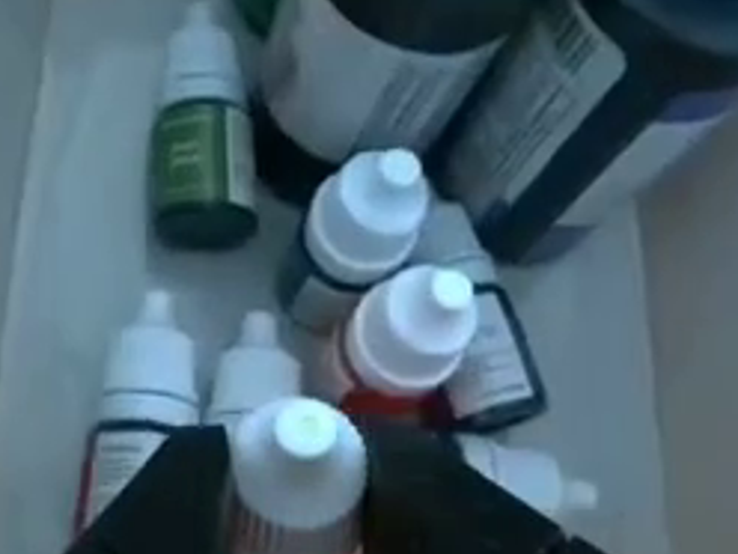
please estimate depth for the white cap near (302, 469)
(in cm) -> Roughly 9.3 centimetres from the viewpoint.
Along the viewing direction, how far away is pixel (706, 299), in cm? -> That's 18.4 centimetres.
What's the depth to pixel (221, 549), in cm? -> About 7.5 centimetres.
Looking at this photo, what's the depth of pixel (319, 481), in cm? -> Roughly 9.4 centimetres from the viewpoint.
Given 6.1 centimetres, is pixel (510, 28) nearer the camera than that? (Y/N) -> N
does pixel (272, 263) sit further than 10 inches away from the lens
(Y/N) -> N
